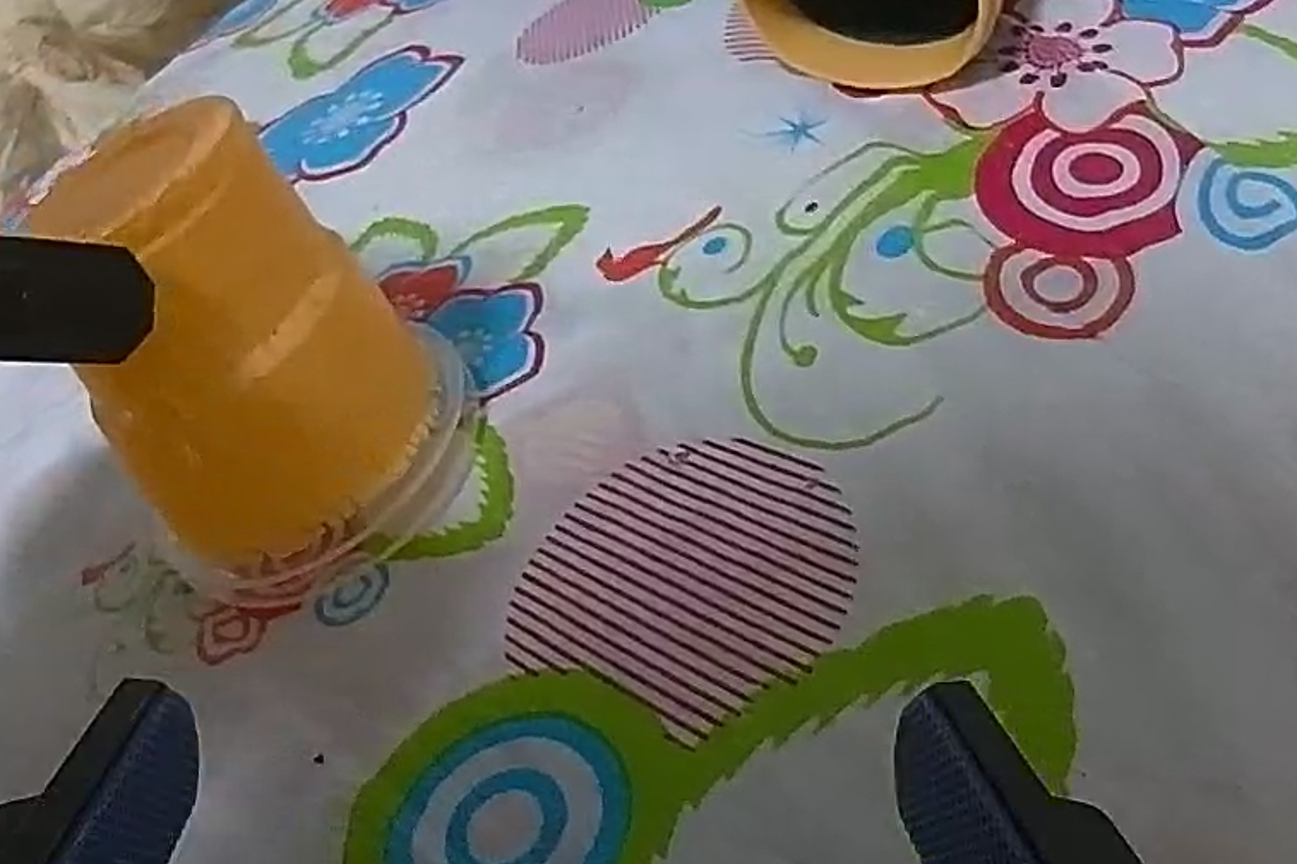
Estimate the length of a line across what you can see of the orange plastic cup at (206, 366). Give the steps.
Actual size ≈ 5.7 cm
Opposite edges: (111, 445), (348, 250)
Size in pixels = sqrt((348 - 111)^2 + (445 - 250)^2) = 307 px
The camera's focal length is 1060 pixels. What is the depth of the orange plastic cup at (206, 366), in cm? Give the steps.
Distance = focal length * actual size / size in pixels = 1060 * 5.7 / 307 = 19.7 cm
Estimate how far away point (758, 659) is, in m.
0.154
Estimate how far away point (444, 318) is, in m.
0.250
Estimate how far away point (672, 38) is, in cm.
30.8
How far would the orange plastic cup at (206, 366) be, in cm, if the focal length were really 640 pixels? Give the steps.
Distance = focal length * actual size / size in pixels = 640 * 5.7 / 307 = 11.9 cm
